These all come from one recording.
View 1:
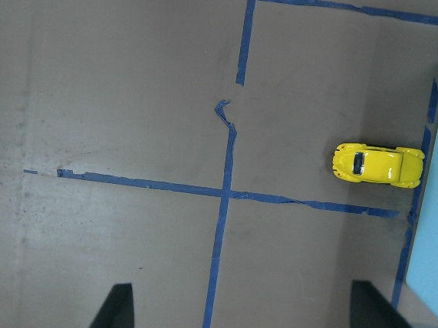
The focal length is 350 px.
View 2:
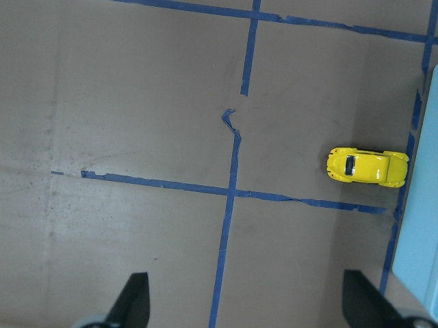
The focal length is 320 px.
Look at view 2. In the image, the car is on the right.
